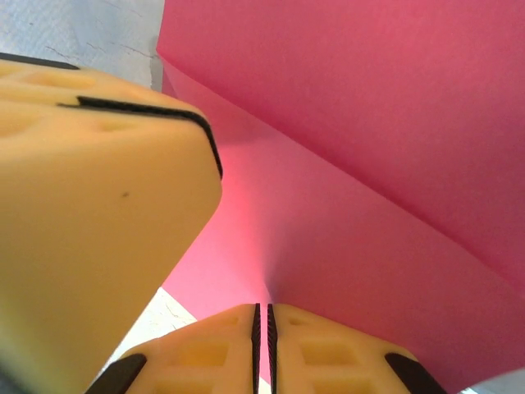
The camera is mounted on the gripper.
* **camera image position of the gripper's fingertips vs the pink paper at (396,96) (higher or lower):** lower
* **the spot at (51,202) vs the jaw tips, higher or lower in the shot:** higher
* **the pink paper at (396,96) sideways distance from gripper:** 2 centimetres right
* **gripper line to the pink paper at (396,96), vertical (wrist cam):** 6 centimetres up
